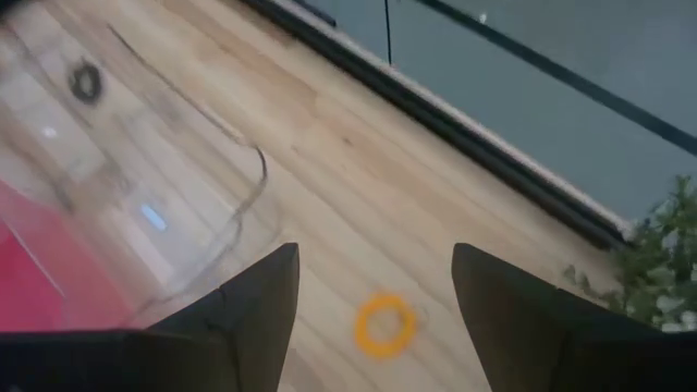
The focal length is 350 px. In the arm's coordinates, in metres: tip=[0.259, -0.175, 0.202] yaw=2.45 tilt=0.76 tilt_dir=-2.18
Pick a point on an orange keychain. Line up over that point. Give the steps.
Orange keychain: at (383, 325)
Spot straight below the gripper: (376, 315)
Gap right in the picture ≈ 0.006 m
Gap up in the picture ≈ -0.007 m
Picture right, in the arm's axes = (cos(yaw), sin(yaw)) = (cos(2.45), sin(2.45)) = (-0.770, 0.638)
Picture up, in the arm's axes = (-sin(yaw), cos(yaw)) = (-0.638, -0.770)
Move = gap right × picture right + gap up × picture up = 0.006 × (-0.770, 0.638) + (-0.007) × (-0.638, -0.770) = (0.000, 0.009) m
New position = tip + move = (0.259, -0.175) + (0.000, 0.009) = (0.259, -0.166) m
Length of the move = √(0.000² + 0.009²) = 0.009 m
Lined up before the move (within 0.02 m)? 0.009 < 0.02, so yes
